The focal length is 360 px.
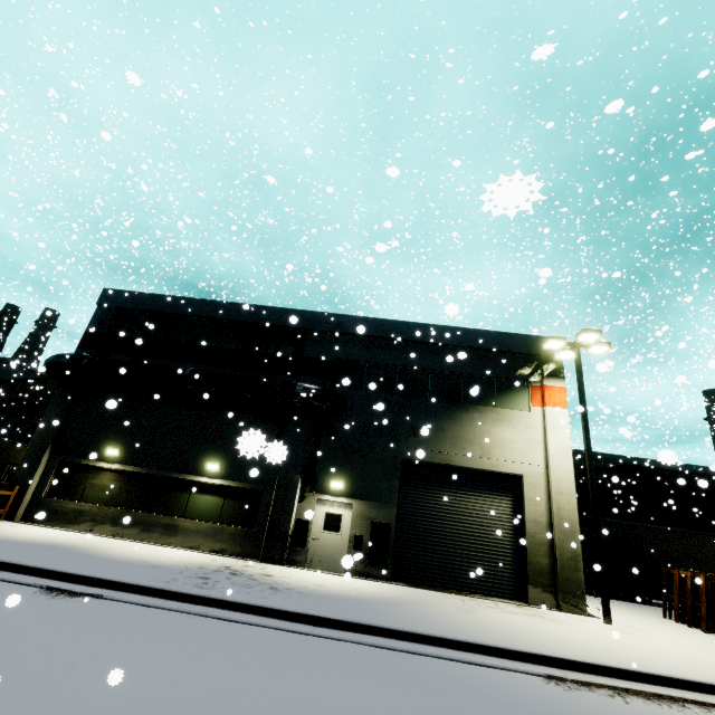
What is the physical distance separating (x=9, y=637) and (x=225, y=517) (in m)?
9.45

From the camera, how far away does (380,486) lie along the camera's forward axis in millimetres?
14672

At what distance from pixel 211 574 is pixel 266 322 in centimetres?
1091

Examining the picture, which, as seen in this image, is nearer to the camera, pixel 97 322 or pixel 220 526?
pixel 220 526

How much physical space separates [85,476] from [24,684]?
13431mm

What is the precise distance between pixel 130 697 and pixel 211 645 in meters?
1.97

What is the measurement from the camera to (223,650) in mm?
5914

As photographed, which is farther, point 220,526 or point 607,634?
point 220,526

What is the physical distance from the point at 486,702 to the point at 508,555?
31.2ft

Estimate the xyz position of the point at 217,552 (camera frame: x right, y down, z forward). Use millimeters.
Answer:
(-5429, 7549, 13844)

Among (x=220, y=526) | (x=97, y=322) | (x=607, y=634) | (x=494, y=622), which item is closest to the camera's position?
(x=494, y=622)

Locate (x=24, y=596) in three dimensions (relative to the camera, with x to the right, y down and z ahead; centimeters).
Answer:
(-655, 468, 702)

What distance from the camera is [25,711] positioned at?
3771 millimetres

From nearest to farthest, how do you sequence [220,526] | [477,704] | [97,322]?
[477,704]
[220,526]
[97,322]

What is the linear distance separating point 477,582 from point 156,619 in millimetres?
11290

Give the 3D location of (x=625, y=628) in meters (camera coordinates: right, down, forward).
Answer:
(8.21, 8.31, 10.97)

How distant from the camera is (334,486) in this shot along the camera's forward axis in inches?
573

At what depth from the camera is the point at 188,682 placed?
4809 mm

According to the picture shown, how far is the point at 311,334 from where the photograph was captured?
17281 mm

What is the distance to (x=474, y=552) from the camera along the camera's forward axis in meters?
13.9

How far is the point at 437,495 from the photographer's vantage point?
48.5 feet

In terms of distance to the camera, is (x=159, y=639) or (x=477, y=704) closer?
(x=477, y=704)

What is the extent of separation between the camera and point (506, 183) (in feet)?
3.59
